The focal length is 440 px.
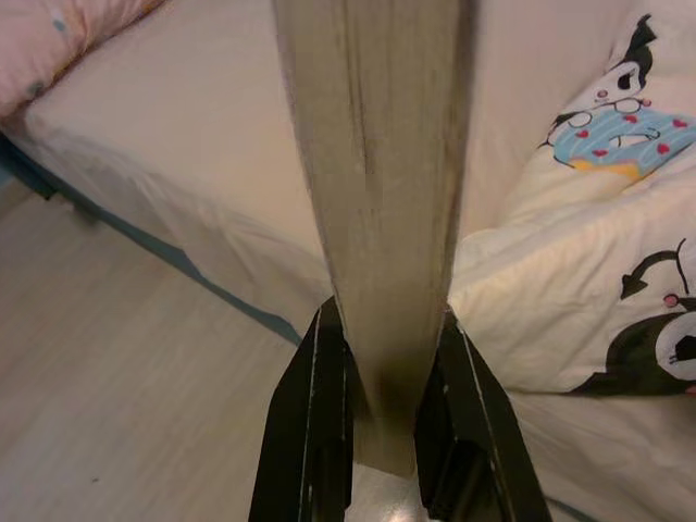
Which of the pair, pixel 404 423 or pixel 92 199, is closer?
pixel 404 423

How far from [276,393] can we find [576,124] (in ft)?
1.82

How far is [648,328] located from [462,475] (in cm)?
34.7

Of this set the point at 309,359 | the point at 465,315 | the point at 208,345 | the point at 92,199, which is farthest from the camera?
the point at 208,345

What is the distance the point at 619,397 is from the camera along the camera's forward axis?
40.7cm

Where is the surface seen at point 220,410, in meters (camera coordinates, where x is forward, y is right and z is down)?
(0.873, -0.260, 0.288)

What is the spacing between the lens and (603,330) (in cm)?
34.4

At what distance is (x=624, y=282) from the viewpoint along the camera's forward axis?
33.9cm

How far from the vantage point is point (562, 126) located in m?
0.52

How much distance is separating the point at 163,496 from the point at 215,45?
84.0cm

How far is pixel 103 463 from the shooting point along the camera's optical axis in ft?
2.80

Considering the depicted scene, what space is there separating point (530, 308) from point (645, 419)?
0.634ft

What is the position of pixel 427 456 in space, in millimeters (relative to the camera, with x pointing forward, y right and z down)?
(76, 13, 33)

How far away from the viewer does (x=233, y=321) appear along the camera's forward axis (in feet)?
3.21

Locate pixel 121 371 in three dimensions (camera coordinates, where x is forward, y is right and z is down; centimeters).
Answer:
(93.9, -49.0, 22.8)

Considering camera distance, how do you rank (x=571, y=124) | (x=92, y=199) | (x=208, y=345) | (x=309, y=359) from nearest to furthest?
(x=309, y=359), (x=571, y=124), (x=92, y=199), (x=208, y=345)

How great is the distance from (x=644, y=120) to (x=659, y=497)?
0.38 metres

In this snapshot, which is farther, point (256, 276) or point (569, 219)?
point (256, 276)

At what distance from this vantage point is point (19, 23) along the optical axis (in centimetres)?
82.6

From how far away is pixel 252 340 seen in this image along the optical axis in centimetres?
94.7

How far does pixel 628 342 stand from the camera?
0.35m
